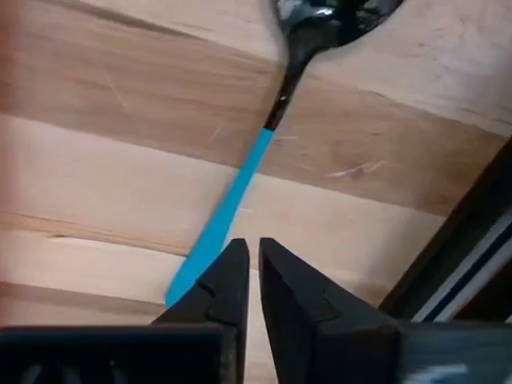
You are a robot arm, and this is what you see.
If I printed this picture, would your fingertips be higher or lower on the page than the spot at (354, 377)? Higher.
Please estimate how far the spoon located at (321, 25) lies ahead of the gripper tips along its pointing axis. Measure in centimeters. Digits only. 3.2
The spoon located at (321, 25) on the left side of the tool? No.
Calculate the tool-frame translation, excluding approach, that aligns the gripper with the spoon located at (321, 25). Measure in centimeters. right by 2.3, up by 6.8
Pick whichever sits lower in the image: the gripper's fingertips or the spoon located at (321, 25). The gripper's fingertips.
